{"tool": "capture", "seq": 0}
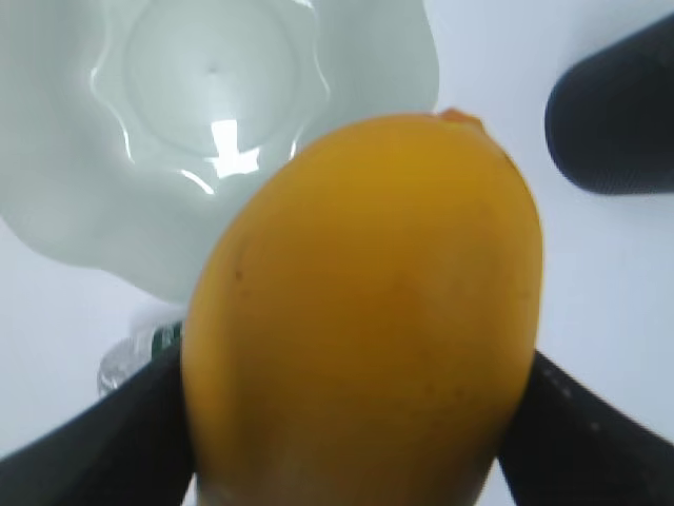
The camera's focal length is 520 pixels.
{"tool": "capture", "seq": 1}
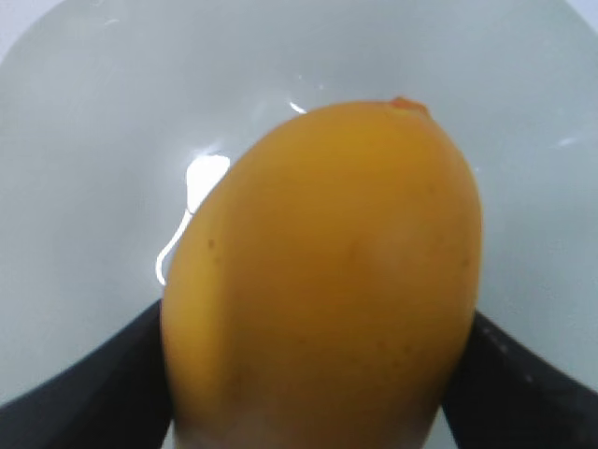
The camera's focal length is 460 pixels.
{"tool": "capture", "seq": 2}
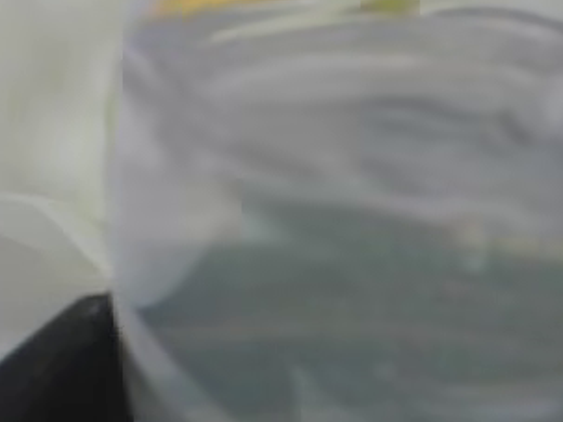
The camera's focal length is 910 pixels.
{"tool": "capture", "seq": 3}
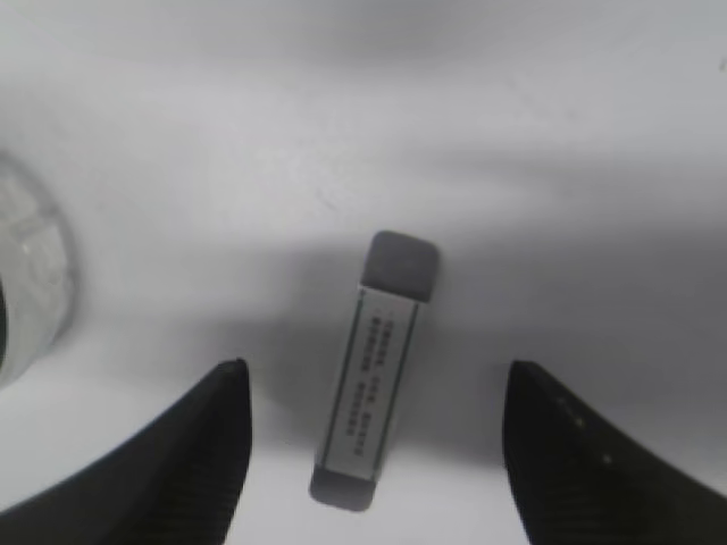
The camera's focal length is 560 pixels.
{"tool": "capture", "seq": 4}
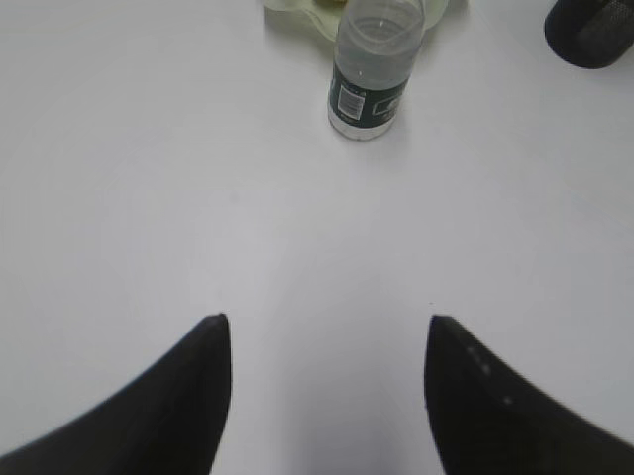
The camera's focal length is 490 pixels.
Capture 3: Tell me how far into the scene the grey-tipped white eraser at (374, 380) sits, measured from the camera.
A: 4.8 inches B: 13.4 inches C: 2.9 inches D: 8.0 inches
A
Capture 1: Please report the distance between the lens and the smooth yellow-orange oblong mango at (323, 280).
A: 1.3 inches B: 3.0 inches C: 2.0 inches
B
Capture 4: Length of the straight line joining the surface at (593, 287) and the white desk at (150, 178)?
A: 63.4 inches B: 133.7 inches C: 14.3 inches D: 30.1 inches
C
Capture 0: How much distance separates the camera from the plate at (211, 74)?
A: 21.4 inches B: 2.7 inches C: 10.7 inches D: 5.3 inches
C
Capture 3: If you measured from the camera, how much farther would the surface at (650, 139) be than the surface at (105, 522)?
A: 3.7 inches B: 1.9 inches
B
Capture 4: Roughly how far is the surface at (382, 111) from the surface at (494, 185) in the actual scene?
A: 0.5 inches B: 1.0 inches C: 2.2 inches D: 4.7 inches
D
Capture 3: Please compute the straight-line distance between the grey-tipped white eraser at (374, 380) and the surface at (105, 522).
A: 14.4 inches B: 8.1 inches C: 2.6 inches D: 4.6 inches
C
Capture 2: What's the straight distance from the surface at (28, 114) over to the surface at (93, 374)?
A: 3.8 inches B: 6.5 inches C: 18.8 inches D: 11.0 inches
B
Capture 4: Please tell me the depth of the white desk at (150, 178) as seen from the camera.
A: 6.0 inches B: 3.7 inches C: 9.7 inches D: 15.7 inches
D
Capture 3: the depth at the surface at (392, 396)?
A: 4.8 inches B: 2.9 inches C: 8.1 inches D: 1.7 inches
A
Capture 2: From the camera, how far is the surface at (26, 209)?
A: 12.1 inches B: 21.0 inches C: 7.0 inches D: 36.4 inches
C
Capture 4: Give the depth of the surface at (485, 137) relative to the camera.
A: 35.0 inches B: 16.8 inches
B
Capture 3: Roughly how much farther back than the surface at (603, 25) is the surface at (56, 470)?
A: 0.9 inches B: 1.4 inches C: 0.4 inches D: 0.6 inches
B
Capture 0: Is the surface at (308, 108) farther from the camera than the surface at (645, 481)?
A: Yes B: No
A
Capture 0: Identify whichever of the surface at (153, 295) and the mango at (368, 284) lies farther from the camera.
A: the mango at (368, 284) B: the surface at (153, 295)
B
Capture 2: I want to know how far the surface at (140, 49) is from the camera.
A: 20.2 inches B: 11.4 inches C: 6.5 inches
B
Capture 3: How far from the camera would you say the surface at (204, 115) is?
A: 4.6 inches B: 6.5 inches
A
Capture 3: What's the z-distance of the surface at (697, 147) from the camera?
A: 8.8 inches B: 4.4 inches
B
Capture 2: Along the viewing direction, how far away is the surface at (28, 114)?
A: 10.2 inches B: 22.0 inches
A
